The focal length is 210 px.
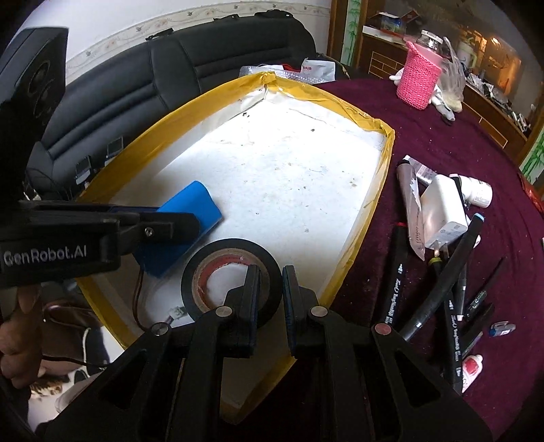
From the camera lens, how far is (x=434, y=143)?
0.25 metres

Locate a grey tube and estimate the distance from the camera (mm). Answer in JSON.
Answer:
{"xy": [411, 204], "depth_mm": 160}

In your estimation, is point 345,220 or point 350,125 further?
point 350,125

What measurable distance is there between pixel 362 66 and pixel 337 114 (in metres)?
1.34

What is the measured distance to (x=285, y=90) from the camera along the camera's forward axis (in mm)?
231

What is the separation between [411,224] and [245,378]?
6.85 inches

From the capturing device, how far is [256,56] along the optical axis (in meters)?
0.88

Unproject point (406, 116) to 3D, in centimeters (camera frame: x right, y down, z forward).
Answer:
(25.0, -19.3, 28.7)

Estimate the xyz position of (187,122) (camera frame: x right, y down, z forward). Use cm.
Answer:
(-8.3, -10.0, 18.4)

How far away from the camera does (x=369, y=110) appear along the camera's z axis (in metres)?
0.28

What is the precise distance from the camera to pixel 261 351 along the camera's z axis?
112 mm

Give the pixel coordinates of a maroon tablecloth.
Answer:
(442,119)

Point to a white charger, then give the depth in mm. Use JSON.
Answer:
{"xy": [442, 211], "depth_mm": 131}

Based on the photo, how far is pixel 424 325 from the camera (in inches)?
4.64

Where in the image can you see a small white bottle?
(479, 192)

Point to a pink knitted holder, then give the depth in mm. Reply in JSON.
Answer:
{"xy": [420, 78], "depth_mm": 257}

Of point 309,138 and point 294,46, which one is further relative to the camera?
point 294,46

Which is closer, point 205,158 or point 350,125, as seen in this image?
point 205,158

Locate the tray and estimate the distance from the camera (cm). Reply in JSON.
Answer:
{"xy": [386, 160], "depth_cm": 15.8}

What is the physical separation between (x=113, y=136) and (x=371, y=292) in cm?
103.0

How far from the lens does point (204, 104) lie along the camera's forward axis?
18.8 centimetres

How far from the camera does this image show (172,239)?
0.12 m

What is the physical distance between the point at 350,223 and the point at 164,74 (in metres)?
1.00
